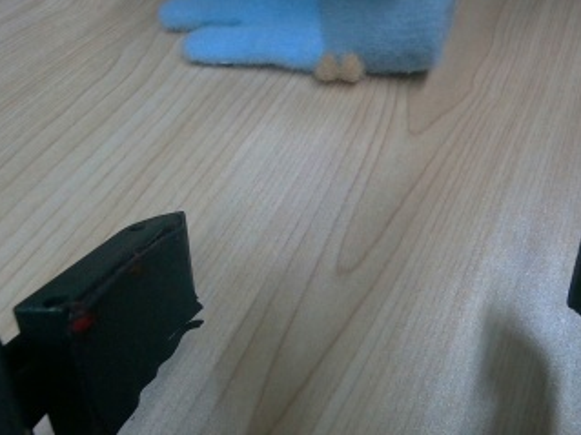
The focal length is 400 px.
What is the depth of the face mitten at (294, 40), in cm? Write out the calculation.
Physical size ≈ 10.2 cm
Opposite edges: (186, 40), (443, 40)
Size in the image = 443 - 186 = 257 px
Depth = focal length × physical size / size in the image = 400 × 10.2 / 257 = 15.9 cm
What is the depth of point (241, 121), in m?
0.146
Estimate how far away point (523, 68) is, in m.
0.158
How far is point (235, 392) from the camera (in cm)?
9.9
